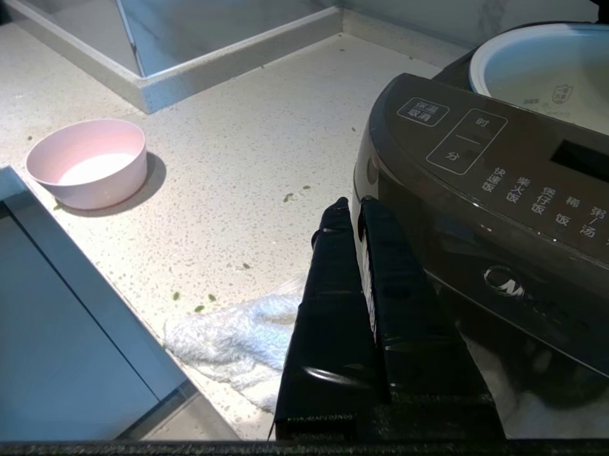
Prompt: I need to know if pixel column 72, row 126 is closer than 20 centimetres to the camera.
Response: nope

Prompt: What distance is pixel column 320, row 64 from the camera at (centimetres)? Digits only.
Response: 68.0

Prompt: Estimate the true distance between pixel column 36, row 151 and pixel column 72, row 126. Give it in centimetres. Digits only.
Response: 4.9

Prompt: Farther one, pixel column 14, row 57 or pixel column 164, row 182?
Response: pixel column 14, row 57

Prompt: How do pixel column 221, row 95 and pixel column 36, row 151 compare, which is closer to the camera?
Response: pixel column 36, row 151

Prompt: I want to know how far pixel column 158, row 64 is from the camera. Give it in centimetres. Digits only.
Response: 56.8

